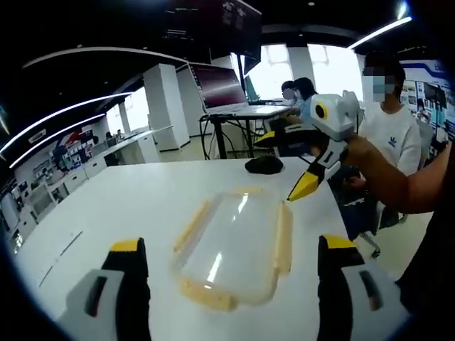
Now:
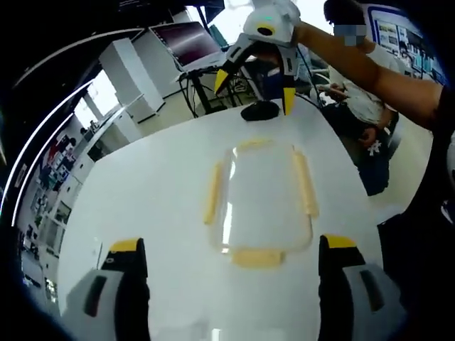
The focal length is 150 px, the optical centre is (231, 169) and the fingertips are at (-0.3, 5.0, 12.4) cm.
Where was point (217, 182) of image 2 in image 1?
[198, 216]
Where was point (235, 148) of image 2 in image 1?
[228, 193]
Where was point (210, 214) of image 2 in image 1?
[180, 242]
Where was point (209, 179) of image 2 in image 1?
[194, 213]
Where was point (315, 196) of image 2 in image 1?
[290, 253]
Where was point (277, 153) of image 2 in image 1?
[265, 205]
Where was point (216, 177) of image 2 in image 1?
[200, 212]
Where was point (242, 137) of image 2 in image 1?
[239, 185]
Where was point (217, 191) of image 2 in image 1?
[196, 225]
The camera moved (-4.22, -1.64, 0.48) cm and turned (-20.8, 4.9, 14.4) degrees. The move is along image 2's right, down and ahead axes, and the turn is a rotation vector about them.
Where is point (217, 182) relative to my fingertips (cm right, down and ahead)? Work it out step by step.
In image 1: (198, 216)
Lens distortion: small
Without the rotation = (198, 216) rotated by (20.8, -4.9, -14.4) degrees = (192, 169)
Shift in x = 192 - 217 = -25 px
Pixels from centre = 192 - 231 = -39 px
Depth = (focal length · move right - pixels from centre · move ahead) / shift = (150 · (-4.22) - (-39) · 0.48) / (-25) = (-633 - (-18.72)) / (-25) = -614.28 / (-25) = 24.6 cm
Right of the camera = (x - centre x) · depth / focal length = (217 - 231) · 24.6 / 150 = -2.3 cm
Down from the camera = (y - centre y) · depth / focal length = (182 - 169) · 24.6 / 150 = 2.1 cm
From the fingertips = (right, down, depth) - fingertips = (-2.3, 2.1, 24.6) - (-0.3, 5.0, 12.4) = (-2.0, -2.9, 12.2) cm
Would closing now pinch that exact spot? no
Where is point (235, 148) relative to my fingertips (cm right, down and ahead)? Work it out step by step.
In image 1: (228, 193)
Lens distortion: small
Without the rotation = (228, 193) rotated by (20.8, -4.9, -14.4) degrees = (214, 140)
Shift in x = 214 - 235 = -21 px
Pixels from centre = 214 - 231 = -17 px
Depth = (focal length · move right - pixels from centre · move ahead) / shift = (150 · (-4.22) - (-17) · 0.48) / (-21) = (-633 - (-8.16)) / (-21) = -624.84 / (-21) = 29.8 cm
Right of the camera = (x - centre x) · depth / focal length = (235 - 231) · 29.8 / 150 = 0.8 cm
Down from the camera = (y - centre y) · depth / focal length = (148 - 169) · 29.8 / 150 = -4.2 cm
From the fingertips = (right, down, depth) - fingertips = (0.8, -4.2, 29.8) - (-0.3, 5.0, 12.4) = (1.1, -9.2, 17.4) cm
Would closing now pinch that exact spot? no
